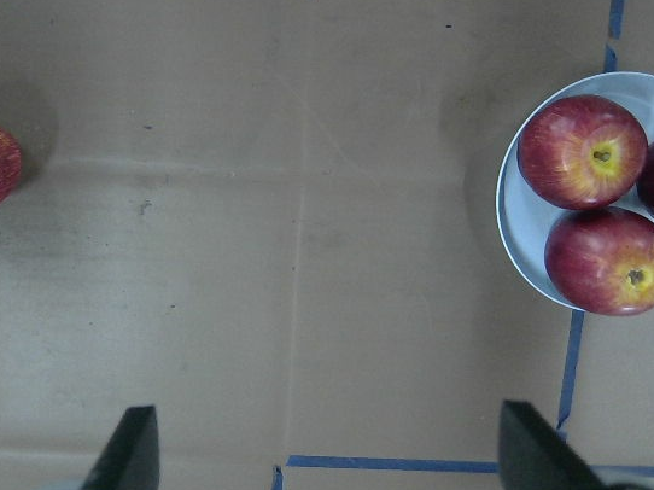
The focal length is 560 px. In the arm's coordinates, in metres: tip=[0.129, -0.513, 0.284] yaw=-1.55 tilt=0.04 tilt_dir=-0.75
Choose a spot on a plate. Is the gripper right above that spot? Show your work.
Plate: at (526, 217)
Spot straight below the gripper: (291, 264)
Gap right in the image ≈ 0.180 m
Gap up in the image ≈ 0.033 m
Image right, in the arm's axes = (cos(yaw), sin(yaw)) = (cos(-1.55), sin(-1.55)) = (0.021, -1.000)
Image up, in the arm's axes = (-sin(yaw), cos(yaw)) = (1.000, 0.021)
Move = gap right × image right + gap up × image up = 0.180 × (0.021, -1.000) + 0.033 × (1.000, 0.021) = (0.037, -0.179) m
New position = tip + move = (0.129, -0.513) + (0.037, -0.179) = (0.166, -0.692) m
Distance to move = √(0.037² + (-0.179)²) = 0.183 m
Lined up (within 0.02 m)? 0.183 ≥ 0.02, so no
